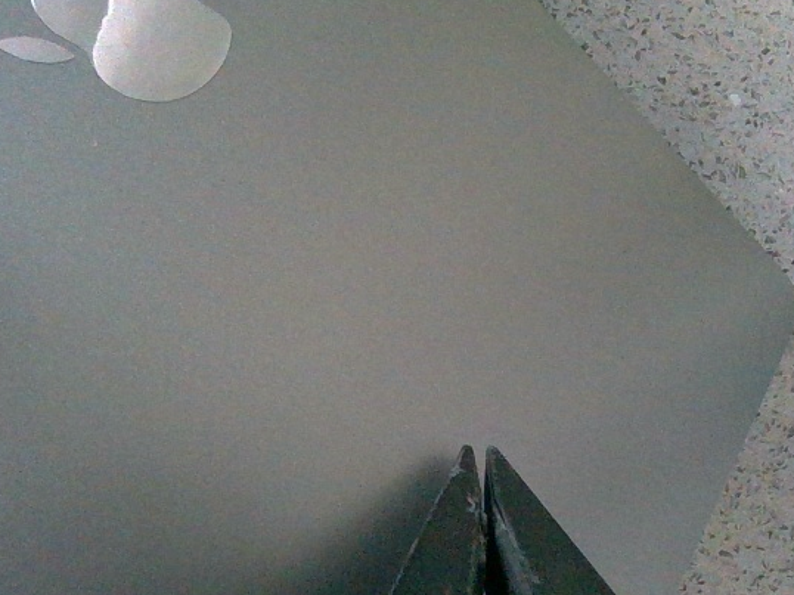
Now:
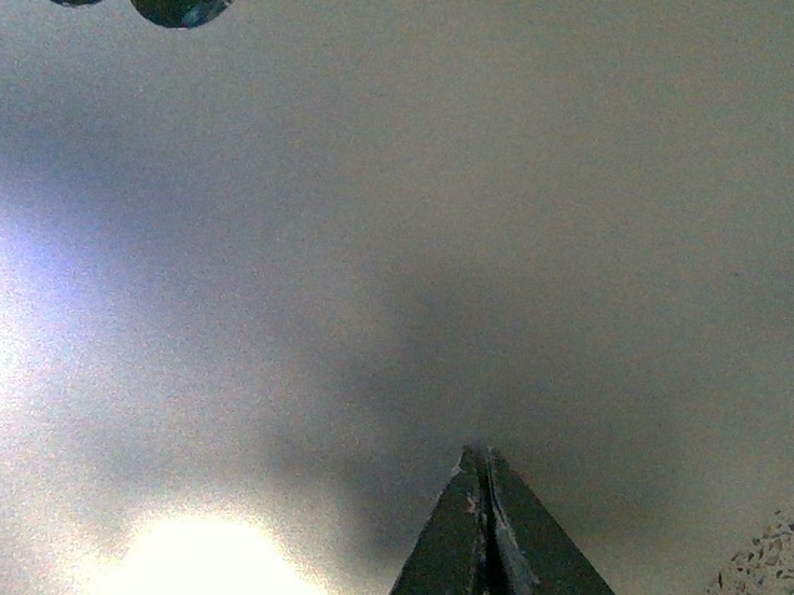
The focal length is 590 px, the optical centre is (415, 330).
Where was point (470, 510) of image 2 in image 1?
on the gripper
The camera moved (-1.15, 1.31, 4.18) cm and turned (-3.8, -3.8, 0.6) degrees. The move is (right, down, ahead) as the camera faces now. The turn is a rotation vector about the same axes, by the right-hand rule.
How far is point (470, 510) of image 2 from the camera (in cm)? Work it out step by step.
Same point in image 1: it moves with the camera, so can't triangulate
Depth ≈ 8.1 cm
